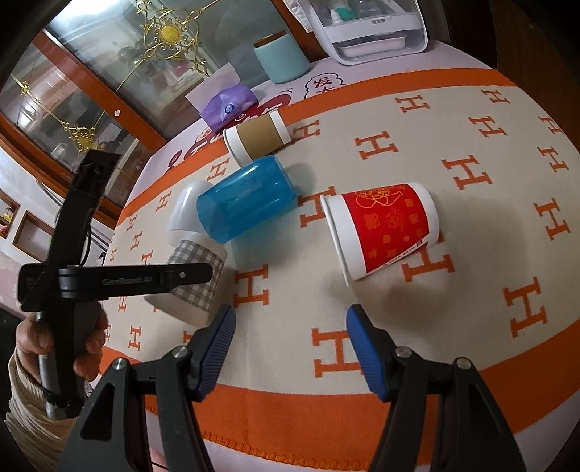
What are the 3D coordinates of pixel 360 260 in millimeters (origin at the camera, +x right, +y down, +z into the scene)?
(44, 7, 136)

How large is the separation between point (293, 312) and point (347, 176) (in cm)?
15.4

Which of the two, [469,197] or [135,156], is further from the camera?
[135,156]

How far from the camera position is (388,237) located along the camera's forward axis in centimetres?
13.1

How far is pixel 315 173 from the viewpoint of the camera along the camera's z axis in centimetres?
25.4

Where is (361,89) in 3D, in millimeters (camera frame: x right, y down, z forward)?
(122, -275, 294)

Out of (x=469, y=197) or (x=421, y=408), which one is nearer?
(x=421, y=408)

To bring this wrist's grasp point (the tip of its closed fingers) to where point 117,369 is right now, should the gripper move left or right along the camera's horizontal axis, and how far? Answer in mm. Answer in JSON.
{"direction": "left", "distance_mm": 71}

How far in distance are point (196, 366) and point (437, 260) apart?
0.182 metres

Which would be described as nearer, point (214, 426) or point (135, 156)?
point (214, 426)

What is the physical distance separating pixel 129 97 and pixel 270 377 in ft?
3.009

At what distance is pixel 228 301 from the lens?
233 mm

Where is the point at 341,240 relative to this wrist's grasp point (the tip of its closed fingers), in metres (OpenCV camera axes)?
(0.030, -0.042, 0.004)

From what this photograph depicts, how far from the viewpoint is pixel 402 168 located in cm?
20.3

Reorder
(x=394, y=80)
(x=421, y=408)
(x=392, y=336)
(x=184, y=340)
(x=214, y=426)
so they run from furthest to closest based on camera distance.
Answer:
1. (x=394, y=80)
2. (x=184, y=340)
3. (x=214, y=426)
4. (x=392, y=336)
5. (x=421, y=408)

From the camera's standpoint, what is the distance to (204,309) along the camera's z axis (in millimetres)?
193

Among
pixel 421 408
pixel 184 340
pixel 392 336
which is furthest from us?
pixel 184 340

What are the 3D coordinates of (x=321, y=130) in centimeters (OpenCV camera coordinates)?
(4.5, -17.2, 28.6)

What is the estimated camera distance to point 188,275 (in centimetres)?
17.2

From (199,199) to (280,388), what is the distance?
0.690ft

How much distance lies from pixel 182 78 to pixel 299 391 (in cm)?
83.2

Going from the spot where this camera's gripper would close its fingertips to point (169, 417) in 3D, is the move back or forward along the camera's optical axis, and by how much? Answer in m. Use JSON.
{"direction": "back", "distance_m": 0.085}

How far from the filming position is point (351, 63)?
0.349 metres

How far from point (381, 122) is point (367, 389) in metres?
0.301

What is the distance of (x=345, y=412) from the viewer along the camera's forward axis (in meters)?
0.137

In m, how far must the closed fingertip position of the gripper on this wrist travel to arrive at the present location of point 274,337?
0.078

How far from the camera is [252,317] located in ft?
0.693
